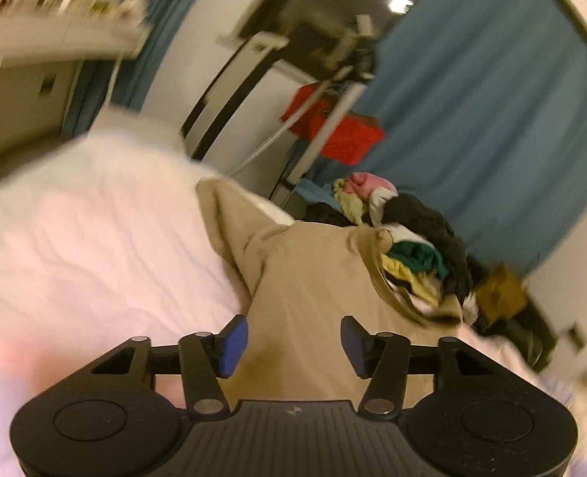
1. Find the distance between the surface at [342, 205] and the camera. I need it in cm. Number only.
118.9
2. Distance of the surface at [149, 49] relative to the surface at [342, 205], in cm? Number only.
130.3
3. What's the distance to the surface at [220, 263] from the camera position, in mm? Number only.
294
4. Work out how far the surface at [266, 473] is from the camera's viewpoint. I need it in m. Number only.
0.040
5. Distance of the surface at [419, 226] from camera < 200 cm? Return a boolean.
True
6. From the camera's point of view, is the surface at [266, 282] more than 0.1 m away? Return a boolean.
True
